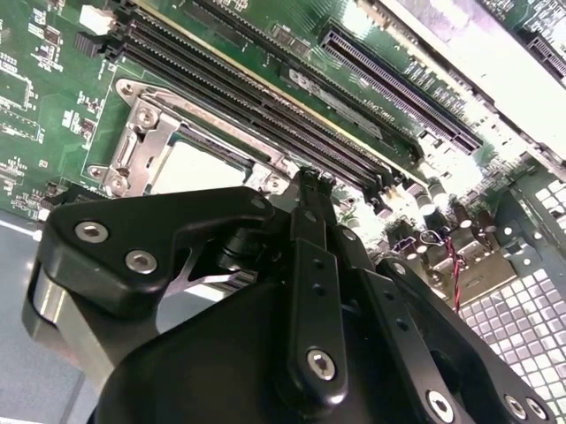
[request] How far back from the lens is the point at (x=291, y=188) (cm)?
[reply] 15.5 cm
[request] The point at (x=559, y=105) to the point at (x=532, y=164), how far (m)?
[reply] 0.115 m
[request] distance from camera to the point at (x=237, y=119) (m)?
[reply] 0.162 m
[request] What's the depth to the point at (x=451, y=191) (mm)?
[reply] 192 mm
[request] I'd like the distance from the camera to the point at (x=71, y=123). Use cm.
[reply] 16.7 cm
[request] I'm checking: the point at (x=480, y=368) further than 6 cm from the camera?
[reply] yes
